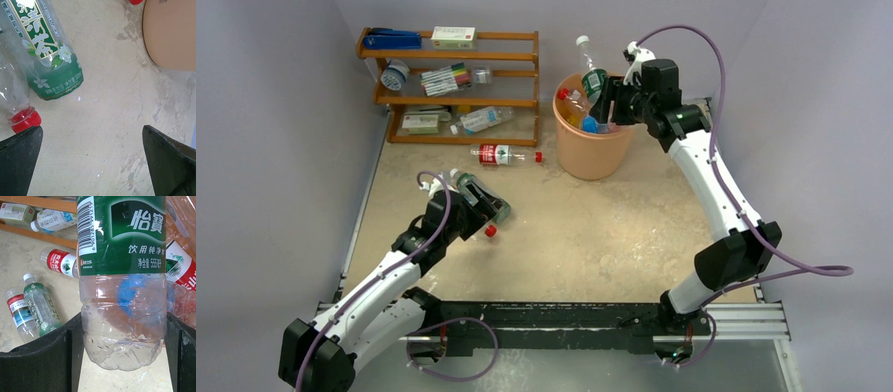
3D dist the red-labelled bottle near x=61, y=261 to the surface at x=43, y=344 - 423 millimeters.
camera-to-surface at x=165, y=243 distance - 112 millimeters.
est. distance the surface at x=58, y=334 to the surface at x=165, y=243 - 87 millimeters.
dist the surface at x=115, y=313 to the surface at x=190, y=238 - 189 millimeters.
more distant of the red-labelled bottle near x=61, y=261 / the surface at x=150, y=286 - The red-labelled bottle near x=61, y=261.
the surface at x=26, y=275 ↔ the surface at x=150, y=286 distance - 518 millimeters.
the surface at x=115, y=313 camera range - 109 millimeters.
